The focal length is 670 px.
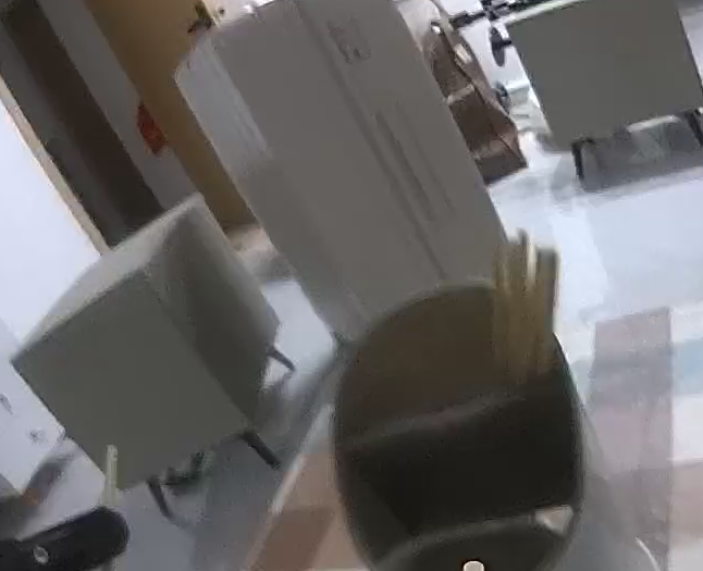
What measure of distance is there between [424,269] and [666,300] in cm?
43.2

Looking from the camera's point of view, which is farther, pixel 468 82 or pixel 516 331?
pixel 468 82

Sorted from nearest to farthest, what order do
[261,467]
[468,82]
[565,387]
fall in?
[565,387]
[261,467]
[468,82]

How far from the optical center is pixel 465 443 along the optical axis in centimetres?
27.0

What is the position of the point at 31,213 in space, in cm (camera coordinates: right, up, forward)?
(-129.2, 33.9, 248.6)

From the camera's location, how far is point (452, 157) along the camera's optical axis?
1.077m

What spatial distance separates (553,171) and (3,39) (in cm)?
356.4

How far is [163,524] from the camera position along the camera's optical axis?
130.9 cm

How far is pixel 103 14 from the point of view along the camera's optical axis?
3.066 meters

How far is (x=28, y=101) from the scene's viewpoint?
3.846 meters

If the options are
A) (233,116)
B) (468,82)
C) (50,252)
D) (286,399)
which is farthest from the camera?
(50,252)

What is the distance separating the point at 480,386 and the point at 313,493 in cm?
28.7

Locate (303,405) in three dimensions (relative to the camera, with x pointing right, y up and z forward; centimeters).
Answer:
(-10.5, -25.2, 142.0)

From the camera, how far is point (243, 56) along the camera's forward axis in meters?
0.949

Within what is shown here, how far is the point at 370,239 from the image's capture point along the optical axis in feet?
3.492

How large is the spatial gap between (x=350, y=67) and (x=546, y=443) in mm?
825

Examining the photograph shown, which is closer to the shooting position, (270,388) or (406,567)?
(406,567)

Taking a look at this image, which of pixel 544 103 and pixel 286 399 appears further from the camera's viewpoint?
pixel 544 103

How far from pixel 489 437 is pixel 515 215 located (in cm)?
154.0

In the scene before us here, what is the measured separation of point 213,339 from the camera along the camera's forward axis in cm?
122.3

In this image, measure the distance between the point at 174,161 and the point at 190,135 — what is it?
0.328 m

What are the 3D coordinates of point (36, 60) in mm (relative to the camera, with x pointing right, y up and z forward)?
(-1993, 1476, 3725)

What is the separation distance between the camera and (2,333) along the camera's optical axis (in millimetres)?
1834
